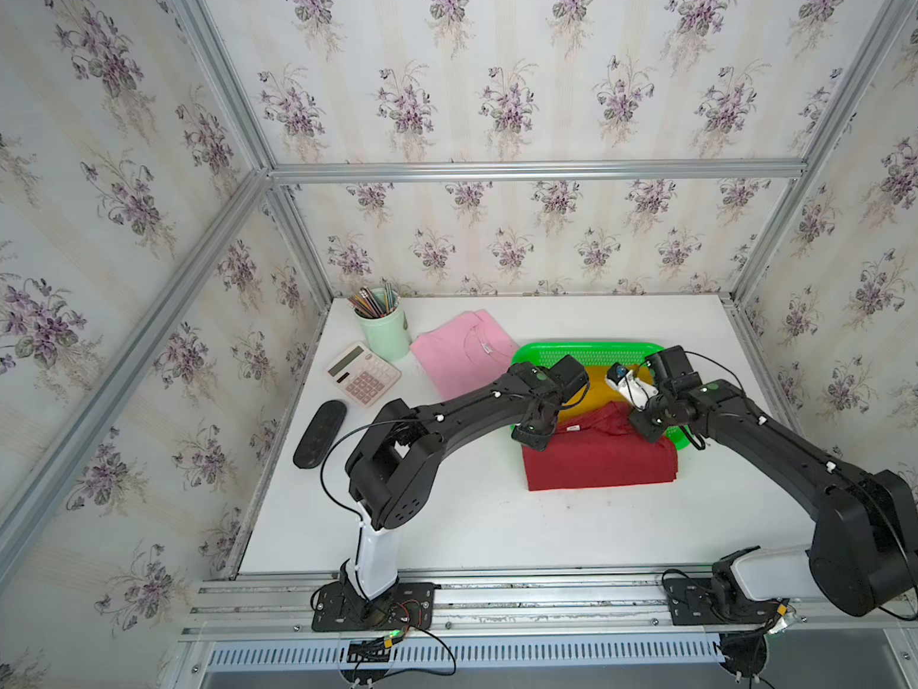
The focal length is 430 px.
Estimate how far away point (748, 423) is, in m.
0.557
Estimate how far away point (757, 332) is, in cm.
120.6
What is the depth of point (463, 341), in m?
1.107
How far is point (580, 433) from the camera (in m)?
0.875
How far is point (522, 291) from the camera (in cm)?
126.6
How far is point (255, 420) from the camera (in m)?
0.950
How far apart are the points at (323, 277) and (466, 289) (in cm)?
39.4
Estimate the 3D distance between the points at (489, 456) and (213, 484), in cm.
52.5
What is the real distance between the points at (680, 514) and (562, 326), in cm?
52.3
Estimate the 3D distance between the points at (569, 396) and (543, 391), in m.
0.116
